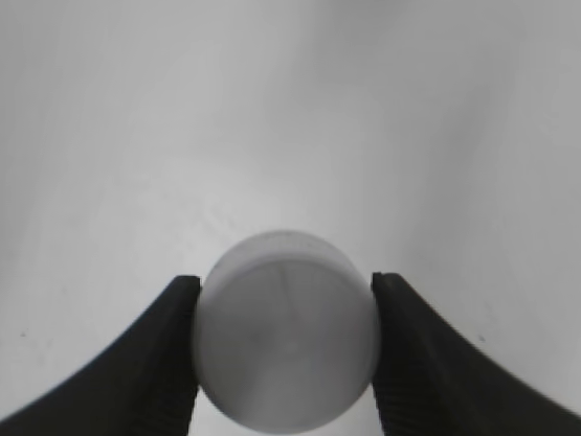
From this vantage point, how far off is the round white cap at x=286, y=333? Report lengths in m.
I'd estimate 0.102 meters.
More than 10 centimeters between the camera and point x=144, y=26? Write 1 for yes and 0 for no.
1
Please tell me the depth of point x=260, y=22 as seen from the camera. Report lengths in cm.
I'd estimate 26.3 centimeters.
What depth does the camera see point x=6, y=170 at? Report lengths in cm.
Depth: 28.6 centimeters.
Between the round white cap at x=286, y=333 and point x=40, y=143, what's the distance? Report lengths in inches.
The distance is about 9.2 inches.
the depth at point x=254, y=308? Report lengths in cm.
The depth is 10.2 centimeters.
